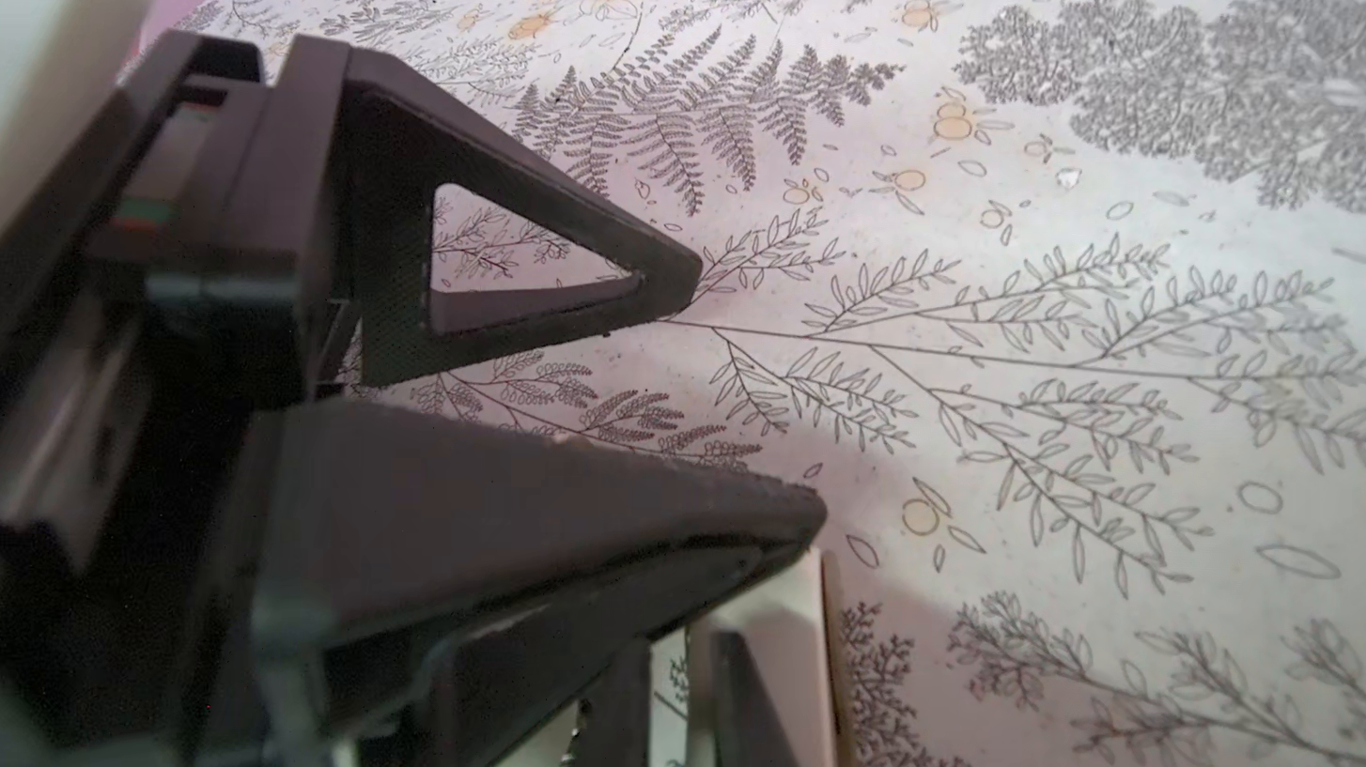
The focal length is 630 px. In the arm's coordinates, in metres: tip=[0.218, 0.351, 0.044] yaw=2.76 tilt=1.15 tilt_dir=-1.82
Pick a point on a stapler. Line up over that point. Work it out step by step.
Stapler: pixel (811, 623)
Where the gripper would land: (673, 674)
Error right in the picture ≈ 0.020 m
Error up in the picture ≈ 0.008 m
Picture right, in the arm's axes = (cos(yaw), sin(yaw)) = (cos(2.76), sin(2.76)) = (-0.928, 0.372)
Picture up, in the arm's axes = (-sin(yaw), cos(yaw)) = (-0.372, -0.928)
Move = error right × picture right + error up × picture up = 0.020 × (-0.928, 0.372) + 0.008 × (-0.372, -0.928) = (-0.022, 0.000) m
New position = tip + move = (0.218, 0.351) + (-0.022, 0.000) = (0.196, 0.351) m
Length of the move = √((-0.022)² + 0.000²) = 0.022 m
Lined up to begin with (within 0.02 m)? 0.022 ≥ 0.02, so no
